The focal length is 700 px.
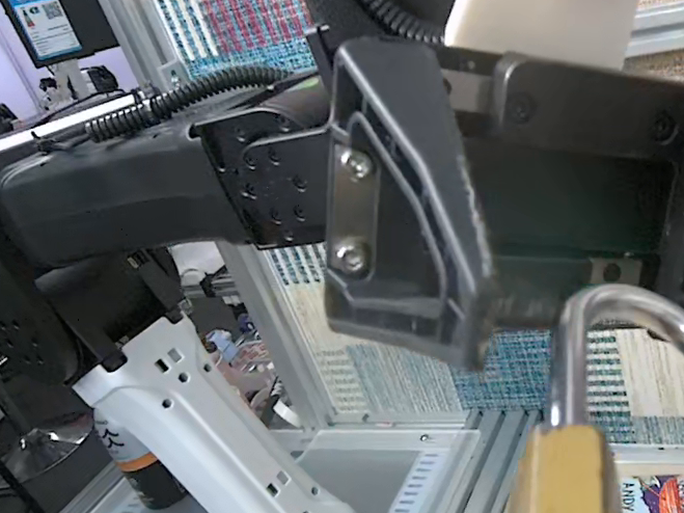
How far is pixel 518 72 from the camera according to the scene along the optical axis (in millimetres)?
172

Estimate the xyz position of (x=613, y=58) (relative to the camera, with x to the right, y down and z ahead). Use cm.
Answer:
(7.6, -5.2, 18.5)

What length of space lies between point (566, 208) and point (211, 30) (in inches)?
24.72

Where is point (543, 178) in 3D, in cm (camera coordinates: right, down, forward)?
(5.4, -2.0, 18.2)

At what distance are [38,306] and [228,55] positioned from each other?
1.314ft

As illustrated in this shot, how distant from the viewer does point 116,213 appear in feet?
1.192

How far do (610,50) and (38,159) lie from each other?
298 millimetres

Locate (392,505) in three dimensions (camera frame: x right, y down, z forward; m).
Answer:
(0.059, 0.247, 0.757)

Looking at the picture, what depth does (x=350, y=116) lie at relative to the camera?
162 mm

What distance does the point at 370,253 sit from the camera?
16.8 centimetres

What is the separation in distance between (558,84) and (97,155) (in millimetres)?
246

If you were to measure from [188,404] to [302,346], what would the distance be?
456 millimetres

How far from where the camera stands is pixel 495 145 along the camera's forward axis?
180mm

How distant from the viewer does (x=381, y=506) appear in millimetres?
764

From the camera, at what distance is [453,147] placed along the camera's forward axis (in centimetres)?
13.9

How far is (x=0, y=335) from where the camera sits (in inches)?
17.74

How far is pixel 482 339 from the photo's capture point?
123 mm
